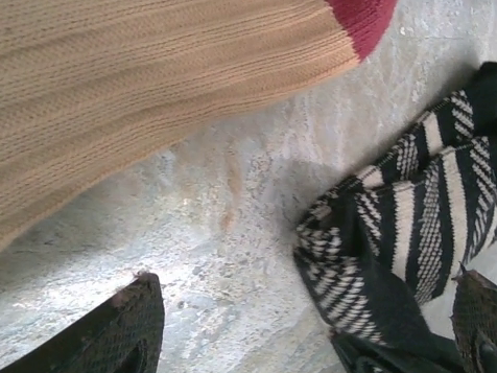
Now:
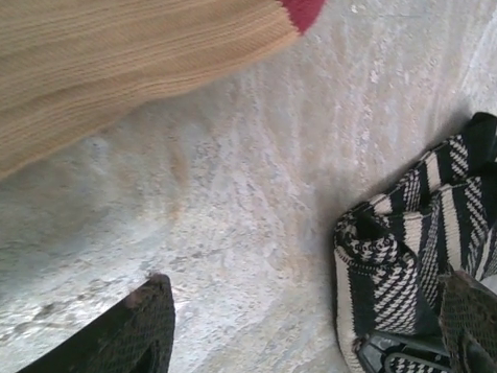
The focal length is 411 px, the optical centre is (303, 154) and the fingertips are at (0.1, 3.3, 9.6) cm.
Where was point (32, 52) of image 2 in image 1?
[124, 74]
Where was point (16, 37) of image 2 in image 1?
[112, 60]
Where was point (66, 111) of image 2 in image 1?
[147, 129]
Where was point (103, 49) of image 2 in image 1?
[185, 72]
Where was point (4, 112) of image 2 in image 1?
[96, 129]
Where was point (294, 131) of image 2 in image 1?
[339, 147]
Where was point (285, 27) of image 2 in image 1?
[347, 54]
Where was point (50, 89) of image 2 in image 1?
[136, 108]
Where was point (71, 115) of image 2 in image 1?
[151, 132]
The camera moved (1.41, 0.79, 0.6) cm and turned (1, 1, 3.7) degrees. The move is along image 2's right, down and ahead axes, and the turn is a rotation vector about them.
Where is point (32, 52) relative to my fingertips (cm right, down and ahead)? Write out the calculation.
In image 1: (124, 74)
Lens distortion: small
Corrected for the turn = (124, 74) rotated by (-1, -1, -3.7) degrees = (111, 93)
Shift in x = 111 - 32 = 79 px
Pixels from centre = 111 - 303 = -192 px
Depth = (focal length * move right - pixels from centre * move ahead) / shift = (411 * 1.41 - (-192) * 0.6) / 79 = (579.51 - (-115.2)) / 79 = 694.71 / 79 = 8.8 cm
Right of the camera = (x - centre x) * depth / focal length = (32 - 303) * 8.8 / 411 = -5.8 cm
Down from the camera = (y - centre y) * depth / focal length = (52 - 154) * 8.8 / 411 = -2.2 cm
From the fingertips = (right, down, depth) - fingertips = (-5.8, -2.2, 8.8) - (0.1, 3.3, 9.6) = (-5.9, -5.5, -0.8) cm
Would the fingertips close on that exact spot? no
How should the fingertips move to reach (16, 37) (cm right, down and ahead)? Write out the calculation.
In image 1: (112, 60)
Lens distortion: small
Corrected for the turn = (112, 60) rotated by (-1, -1, -3.7) degrees = (98, 80)
Shift in x = 98 - 16 = 82 px
Pixels from centre = 98 - 303 = -205 px
Depth = (focal length * move right - pixels from centre * move ahead) / shift = (411 * 1.41 - (-205) * 0.6) / 82 = (579.51 - (-123)) / 82 = 702.51 / 82 = 8.6 cm
Right of the camera = (x - centre x) * depth / focal length = (16 - 303) * 8.6 / 411 = -6.0 cm
Down from the camera = (y - centre y) * depth / focal length = (37 - 154) * 8.6 / 411 = -2.4 cm
From the fingertips = (right, down, depth) - fingertips = (-6.0, -2.4, 8.6) - (0.1, 3.3, 9.6) = (-6.1, -5.7, -1.0) cm
Would the fingertips close on that exact spot? no
